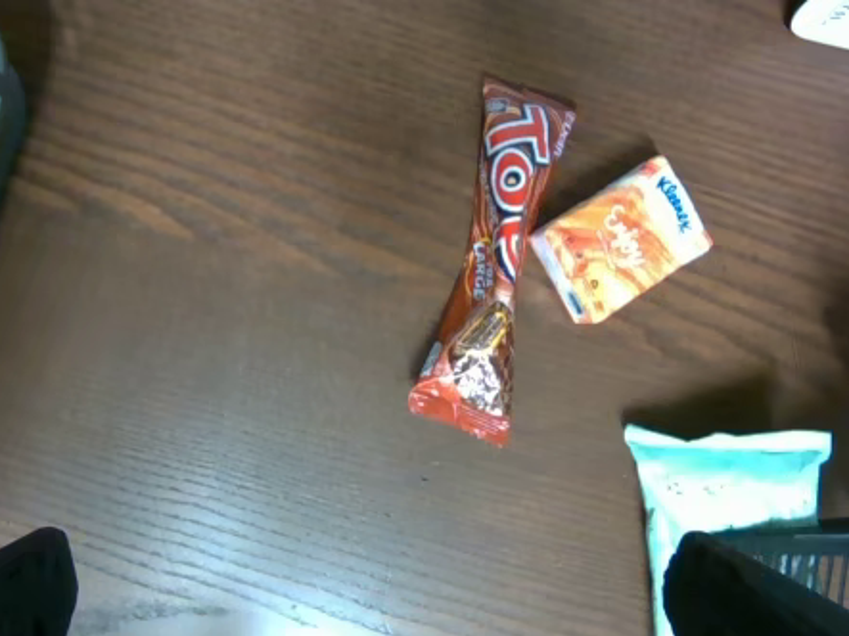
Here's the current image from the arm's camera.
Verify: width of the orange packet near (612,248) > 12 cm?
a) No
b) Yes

a)

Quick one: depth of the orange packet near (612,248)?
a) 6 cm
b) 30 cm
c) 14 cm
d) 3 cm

b)

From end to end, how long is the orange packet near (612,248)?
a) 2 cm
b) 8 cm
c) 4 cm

b)

